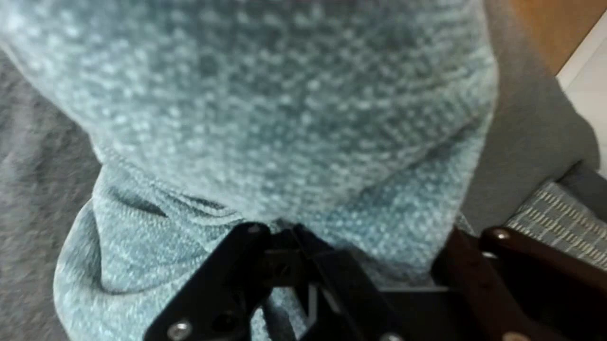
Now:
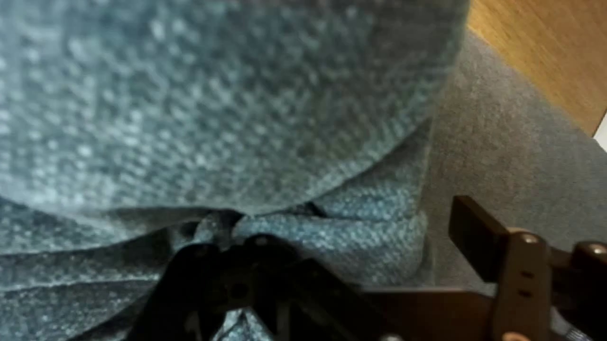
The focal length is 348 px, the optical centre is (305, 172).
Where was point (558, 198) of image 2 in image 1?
[520, 122]
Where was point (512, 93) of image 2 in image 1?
[509, 38]
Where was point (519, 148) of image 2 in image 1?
[504, 81]
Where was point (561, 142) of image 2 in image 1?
[532, 80]
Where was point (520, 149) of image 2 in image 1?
[505, 82]
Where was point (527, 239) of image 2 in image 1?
on the gripper
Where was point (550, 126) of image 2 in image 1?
[527, 67]
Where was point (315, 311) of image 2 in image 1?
on the gripper
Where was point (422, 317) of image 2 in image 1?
on the gripper
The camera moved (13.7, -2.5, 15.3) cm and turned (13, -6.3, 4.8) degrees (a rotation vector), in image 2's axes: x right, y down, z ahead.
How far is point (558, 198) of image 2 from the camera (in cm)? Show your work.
Match in image 1: (520, 122)
Lens distortion: small
Corrected for the turn = (520, 122) rotated by (-13, 6.3, -4.8) degrees = (572, 180)
Disparity in y = 180 - 198 = -18 px
Pixels from centre = 180 - 172 = 8 px
Depth = (focal length * move down - pixels from centre * move ahead) / disparity = (348 * (-2.5) - 8 * 15.3) / (-18) = (-870 - 122.4) / (-18) = -992.4 / (-18) = 55.1 cm
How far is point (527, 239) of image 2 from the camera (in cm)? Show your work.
Match in image 1: it moves with the camera, so can't triangulate
Depth: about 11.8 cm
